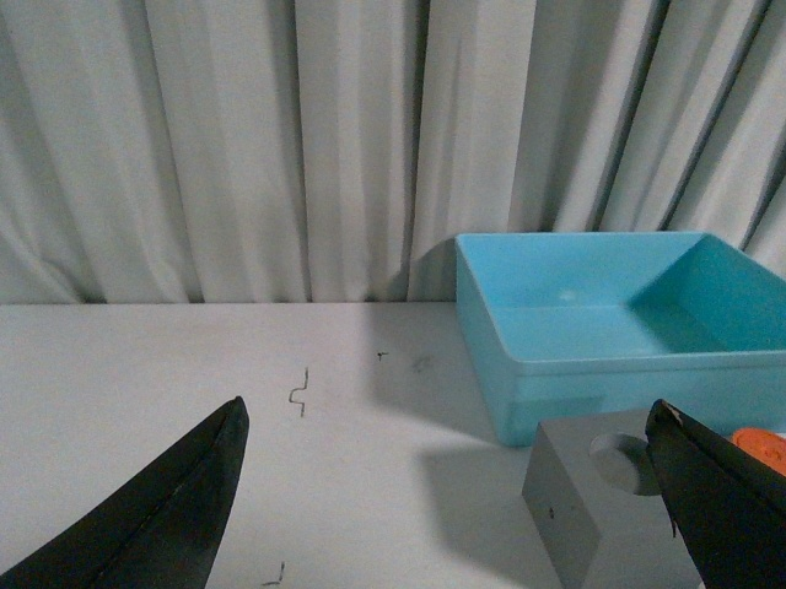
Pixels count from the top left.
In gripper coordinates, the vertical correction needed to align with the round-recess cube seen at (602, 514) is 7.0 in down.
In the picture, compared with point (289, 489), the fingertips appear higher.
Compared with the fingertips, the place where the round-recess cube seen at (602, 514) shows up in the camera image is lower.
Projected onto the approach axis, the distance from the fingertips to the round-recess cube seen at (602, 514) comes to 4.1 in.
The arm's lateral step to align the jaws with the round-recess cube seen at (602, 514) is 4.4 in right.
